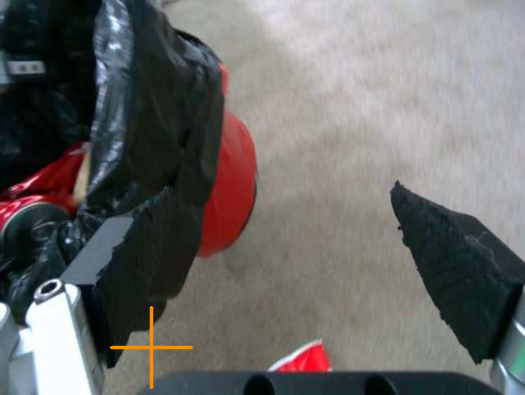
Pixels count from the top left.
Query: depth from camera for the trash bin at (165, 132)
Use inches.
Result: 9.0
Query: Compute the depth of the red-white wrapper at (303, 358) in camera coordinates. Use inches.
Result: 14.3
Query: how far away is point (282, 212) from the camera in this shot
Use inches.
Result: 20.9
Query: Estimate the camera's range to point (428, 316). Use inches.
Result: 14.7
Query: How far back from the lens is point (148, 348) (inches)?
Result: 17.2
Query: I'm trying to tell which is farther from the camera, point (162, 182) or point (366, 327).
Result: point (366, 327)
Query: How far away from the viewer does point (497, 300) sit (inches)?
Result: 2.8
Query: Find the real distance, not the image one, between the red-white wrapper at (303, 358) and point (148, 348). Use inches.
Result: 10.1
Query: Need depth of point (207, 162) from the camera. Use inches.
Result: 10.9
